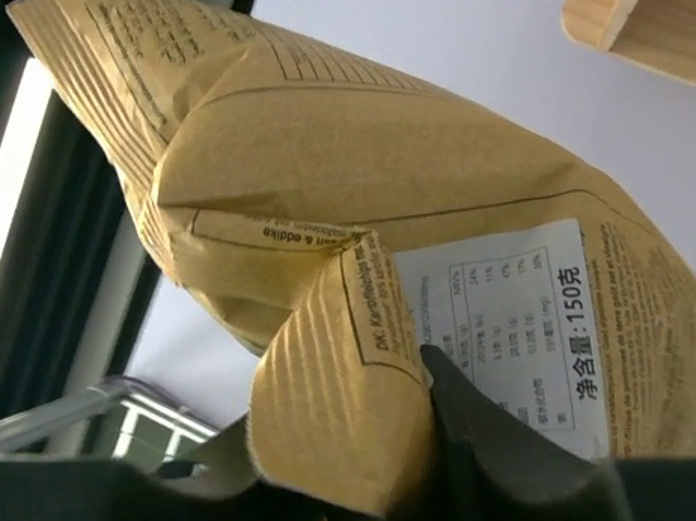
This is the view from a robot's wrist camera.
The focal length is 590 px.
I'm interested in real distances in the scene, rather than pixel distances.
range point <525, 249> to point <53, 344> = 2.583 meters
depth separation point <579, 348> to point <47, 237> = 2.124 meters
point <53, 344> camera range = 2.410 meters
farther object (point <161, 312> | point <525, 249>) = Point <161, 312>
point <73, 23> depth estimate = 0.148 meters
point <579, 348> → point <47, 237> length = 2.435 meters
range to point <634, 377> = 0.157 meters
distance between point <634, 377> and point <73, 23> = 0.172 meters
